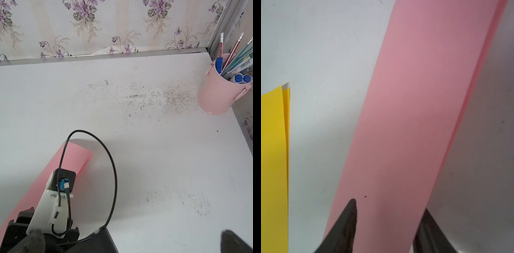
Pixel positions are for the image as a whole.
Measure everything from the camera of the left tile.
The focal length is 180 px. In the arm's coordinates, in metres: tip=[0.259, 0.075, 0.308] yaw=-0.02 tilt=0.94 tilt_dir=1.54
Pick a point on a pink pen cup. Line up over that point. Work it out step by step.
Pink pen cup: at (220, 94)
Going straight down, the gripper lands at: (126, 237)
Gap right in the image ≈ 0.229 m
Gap up in the image ≈ 0.301 m
Image right, in the arm's axes = (cos(yaw), sin(yaw)) = (cos(-0.02), sin(-0.02)) = (1.000, -0.020)
Image up, in the arm's axes = (-sin(yaw), cos(yaw)) = (0.020, 1.000)
Move = gap right · image right + gap up · image up = 0.229 · (1.000, -0.020) + 0.301 · (0.020, 1.000) = (0.235, 0.296) m
New position = tip + move = (0.259, 0.075) + (0.235, 0.296) = (0.494, 0.371) m
Distance to move = √(0.235² + 0.296²) = 0.378 m
Lined up before the move (within 0.02 m)? 0.378 ≥ 0.02, so no
